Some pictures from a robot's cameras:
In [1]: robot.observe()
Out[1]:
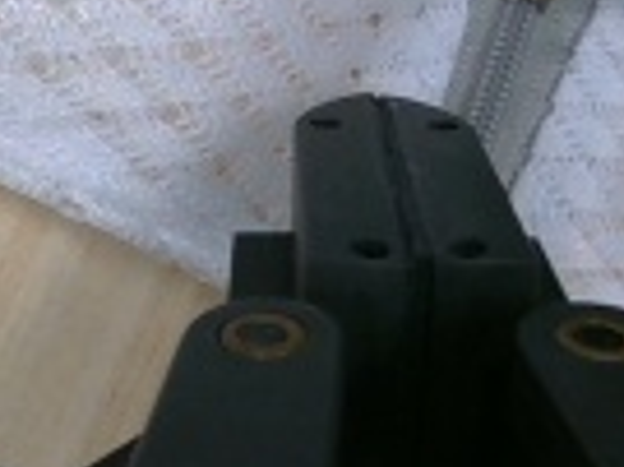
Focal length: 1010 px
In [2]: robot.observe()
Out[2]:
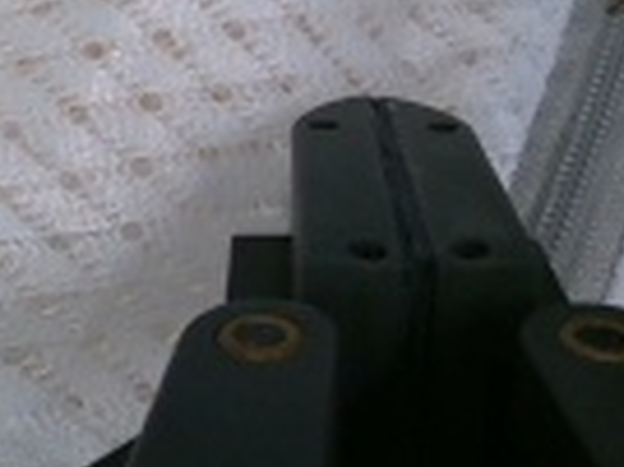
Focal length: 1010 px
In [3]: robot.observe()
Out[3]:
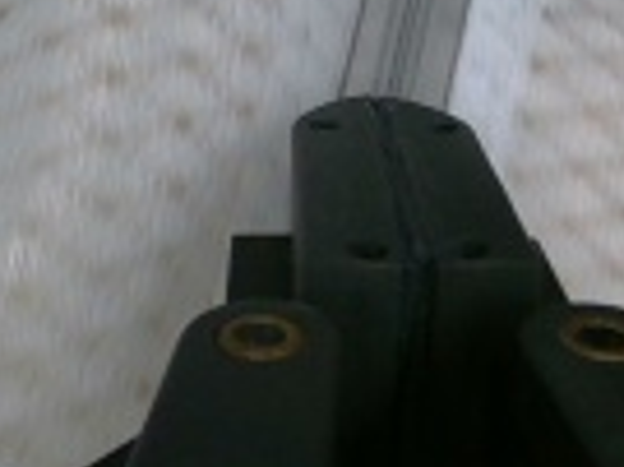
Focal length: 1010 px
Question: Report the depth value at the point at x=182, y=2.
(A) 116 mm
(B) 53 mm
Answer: A

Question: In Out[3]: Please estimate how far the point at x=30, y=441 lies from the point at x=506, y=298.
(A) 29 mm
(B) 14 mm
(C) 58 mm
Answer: C

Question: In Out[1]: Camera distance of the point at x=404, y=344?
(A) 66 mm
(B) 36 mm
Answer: A

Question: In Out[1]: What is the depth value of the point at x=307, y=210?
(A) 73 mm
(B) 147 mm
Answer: A

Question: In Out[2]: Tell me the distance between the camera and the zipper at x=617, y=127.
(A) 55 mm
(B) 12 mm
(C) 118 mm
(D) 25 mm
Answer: C

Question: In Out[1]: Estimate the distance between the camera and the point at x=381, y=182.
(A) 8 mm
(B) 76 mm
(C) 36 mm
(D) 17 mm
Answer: B

